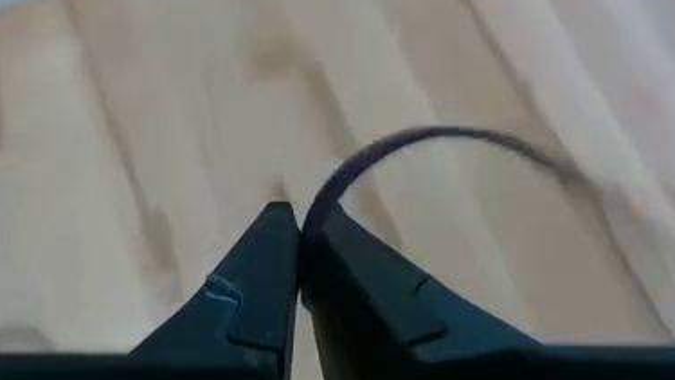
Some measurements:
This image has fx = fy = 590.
**Question:** how far away is the point at column 301, row 144 from the camera in this shot
Use inches.
**Answer:** 12.4

**Question:** Depth check: is the point at column 639, row 213 in front of the point at column 359, row 312 from the camera's point of view?
**Answer:** nope

**Question:** Estimate the distance between the camera and the point at column 35, row 128. Use inches.
**Answer:** 12.0

